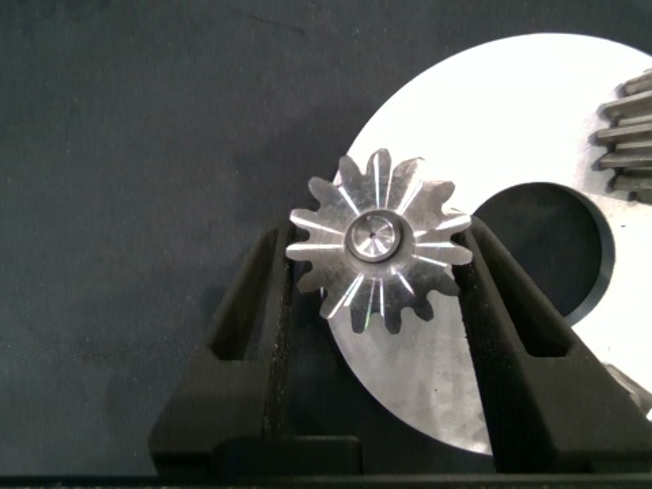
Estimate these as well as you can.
**What distance is there between the point at (425, 333) and the round silver plate at (501, 122)? Reply in plain English.**
About 67 mm, straight-line.

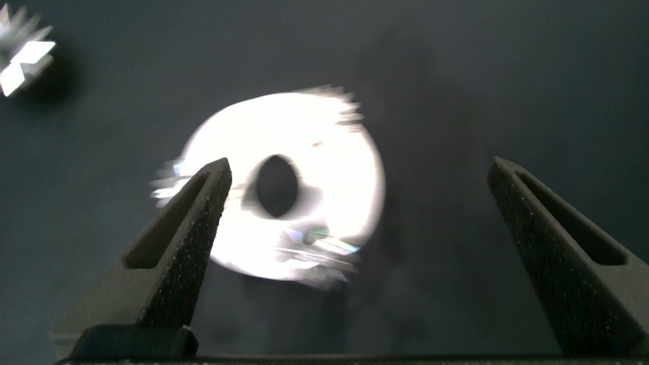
**What distance is there between the larger gear at (25, 61) and the white round plate at (335, 193)? Reply in plain English.**
About 237 mm, straight-line.

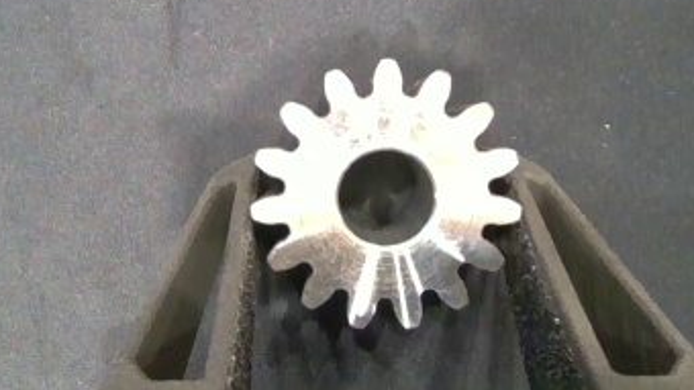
**What distance is there between the point at (480, 113) and the point at (172, 35)? Reply in plain English.**
About 60 mm, straight-line.

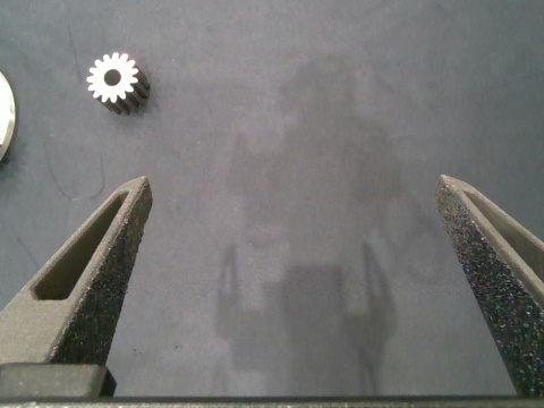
**What distance is there between the point at (120, 156) and the smaller gear at (116, 82)? Reply in plain English.**
About 61 mm, straight-line.

